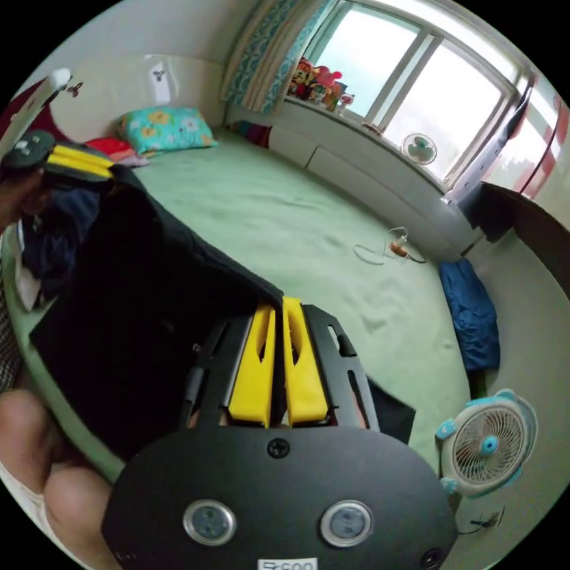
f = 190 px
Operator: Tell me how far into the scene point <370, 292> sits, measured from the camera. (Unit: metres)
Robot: Along the camera's viewing axis, point <370, 292> is 0.597 metres out.
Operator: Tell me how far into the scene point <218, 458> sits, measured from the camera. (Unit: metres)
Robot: The distance from the camera to point <218, 458> is 0.037 metres.
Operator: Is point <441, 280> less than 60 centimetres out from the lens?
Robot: no
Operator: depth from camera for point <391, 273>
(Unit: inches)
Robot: In camera coordinates, point <391, 273> has a depth of 29.3 inches.
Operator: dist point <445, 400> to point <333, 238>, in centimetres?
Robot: The estimated distance from point <333, 238> to point <445, 400> is 72.0 centimetres.
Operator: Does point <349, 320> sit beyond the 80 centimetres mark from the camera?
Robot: no
